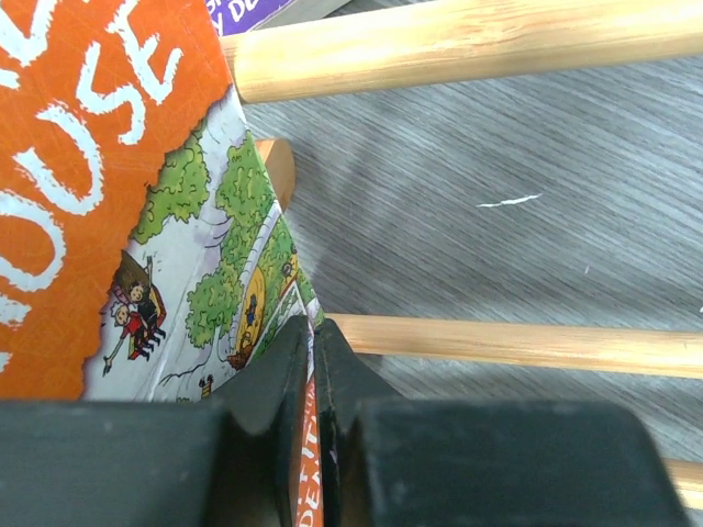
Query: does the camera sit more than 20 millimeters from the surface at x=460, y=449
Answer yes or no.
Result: yes
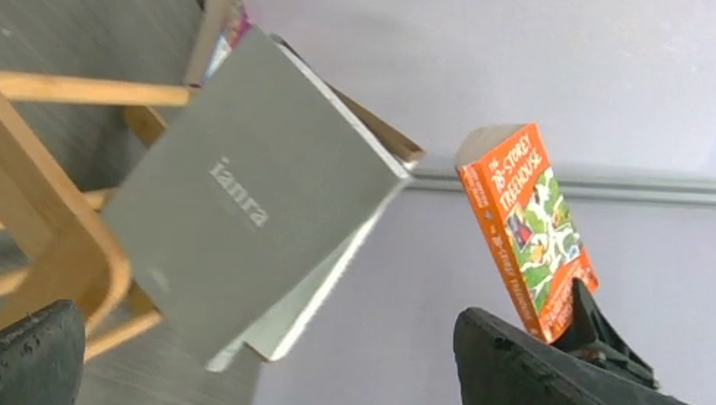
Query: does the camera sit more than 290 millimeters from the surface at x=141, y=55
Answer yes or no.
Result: yes
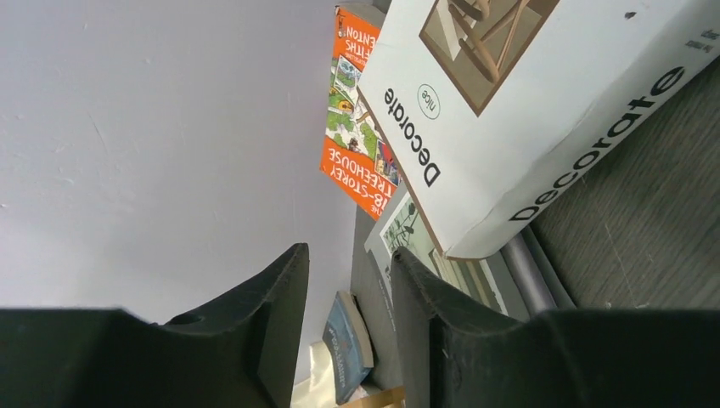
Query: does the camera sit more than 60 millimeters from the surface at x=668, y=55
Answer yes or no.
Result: yes
